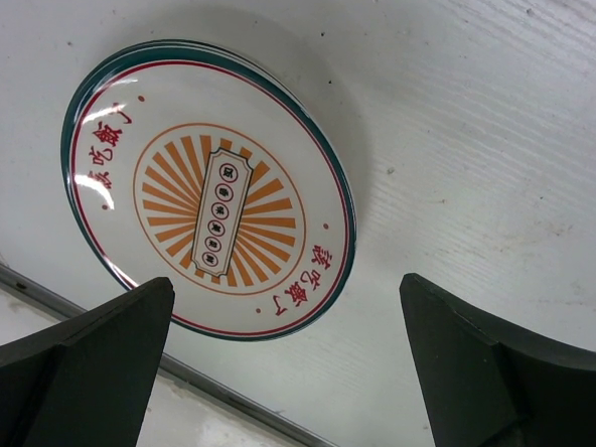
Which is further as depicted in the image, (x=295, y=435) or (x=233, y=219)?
(x=295, y=435)

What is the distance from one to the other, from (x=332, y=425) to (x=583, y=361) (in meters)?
0.299

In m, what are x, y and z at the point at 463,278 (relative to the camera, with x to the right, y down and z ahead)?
(0.097, 0.032, 0.231)

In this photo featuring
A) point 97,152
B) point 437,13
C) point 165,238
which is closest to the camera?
point 437,13

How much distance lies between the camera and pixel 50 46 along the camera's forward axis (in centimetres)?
23.1

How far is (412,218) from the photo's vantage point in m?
0.222

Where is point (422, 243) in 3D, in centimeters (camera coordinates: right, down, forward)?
(7.1, 1.1, 22.7)

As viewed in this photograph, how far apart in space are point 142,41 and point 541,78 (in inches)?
7.81

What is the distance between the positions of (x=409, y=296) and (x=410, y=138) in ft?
0.311

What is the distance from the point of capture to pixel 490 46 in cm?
17.4

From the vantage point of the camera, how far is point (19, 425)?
0.224 feet

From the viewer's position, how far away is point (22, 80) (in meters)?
0.247

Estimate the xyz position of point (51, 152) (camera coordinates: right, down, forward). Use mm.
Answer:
(-166, -48, 268)

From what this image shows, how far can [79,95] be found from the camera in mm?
210

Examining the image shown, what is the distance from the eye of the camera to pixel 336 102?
0.203 metres

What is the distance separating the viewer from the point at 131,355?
112 millimetres

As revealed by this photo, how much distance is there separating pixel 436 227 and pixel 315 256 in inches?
2.72

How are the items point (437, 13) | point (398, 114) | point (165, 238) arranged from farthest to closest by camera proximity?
point (165, 238), point (398, 114), point (437, 13)

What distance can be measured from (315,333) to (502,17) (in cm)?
21.5

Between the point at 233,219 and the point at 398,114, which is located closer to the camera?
the point at 398,114

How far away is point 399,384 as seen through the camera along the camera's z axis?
0.933ft

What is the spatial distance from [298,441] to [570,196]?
0.962 ft

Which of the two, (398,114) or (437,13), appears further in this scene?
(398,114)
